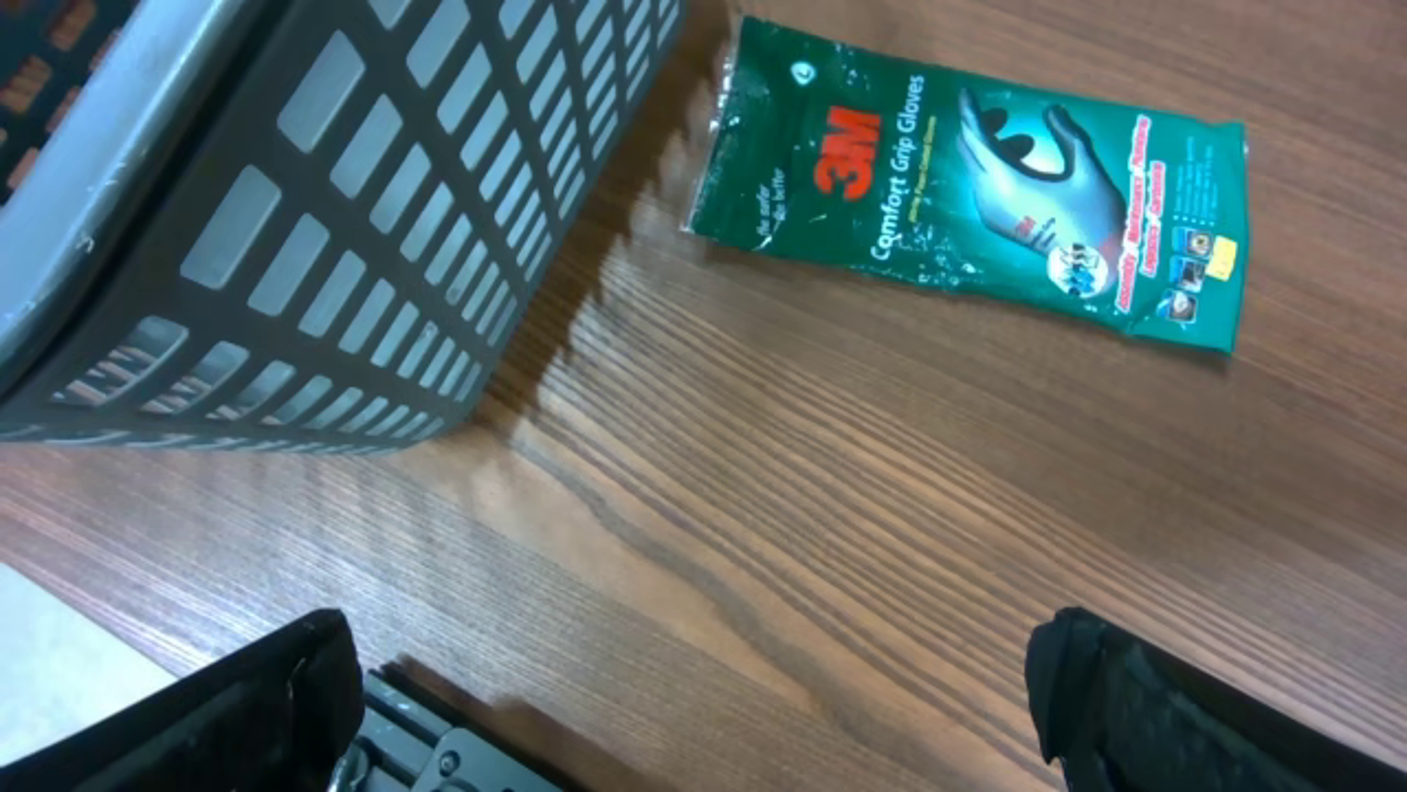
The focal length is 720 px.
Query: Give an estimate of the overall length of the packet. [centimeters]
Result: 29.4 centimetres.
